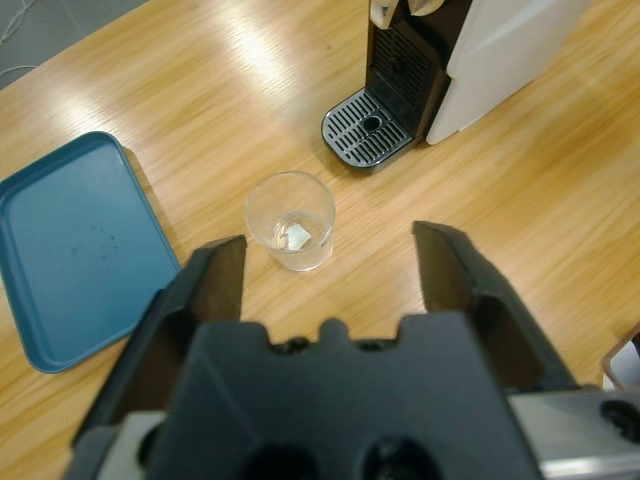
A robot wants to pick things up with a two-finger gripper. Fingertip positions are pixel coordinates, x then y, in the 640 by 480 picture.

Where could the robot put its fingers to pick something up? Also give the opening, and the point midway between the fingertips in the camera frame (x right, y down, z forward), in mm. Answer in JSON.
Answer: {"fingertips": [[245, 234], [340, 200]], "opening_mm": 90, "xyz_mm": [-30, -37, 264]}

